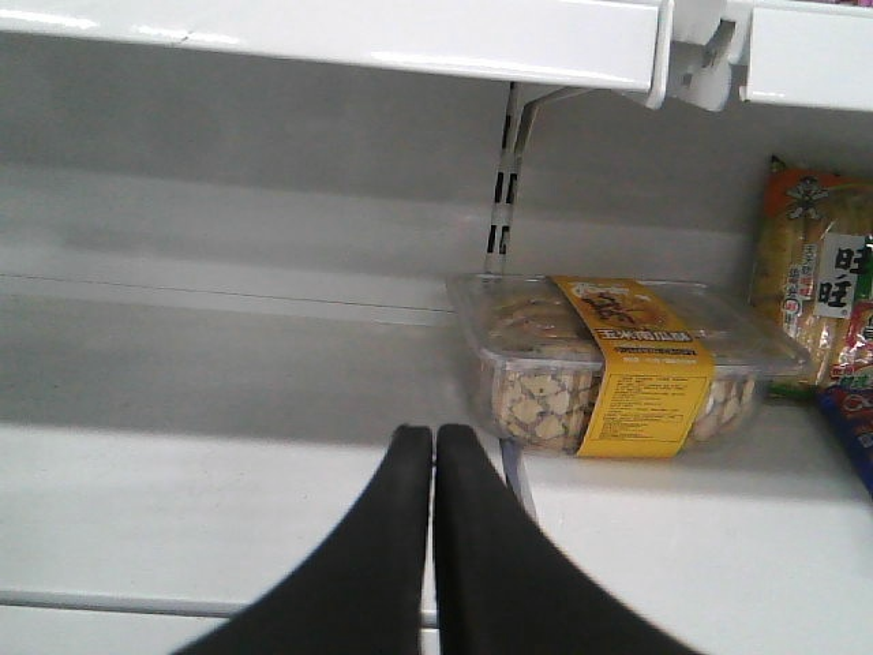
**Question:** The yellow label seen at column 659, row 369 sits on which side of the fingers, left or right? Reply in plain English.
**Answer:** To reach the yellow label seen at column 659, row 369, the hand has to go right.

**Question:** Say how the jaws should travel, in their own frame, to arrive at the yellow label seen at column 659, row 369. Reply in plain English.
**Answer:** Measured from the fingertips in the end effector's frame, the yellow label seen at column 659, row 369 lies 14.2 cm right, 12.2 cm down and 29.0 cm forward.

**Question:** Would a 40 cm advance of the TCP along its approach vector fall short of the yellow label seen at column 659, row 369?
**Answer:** No.

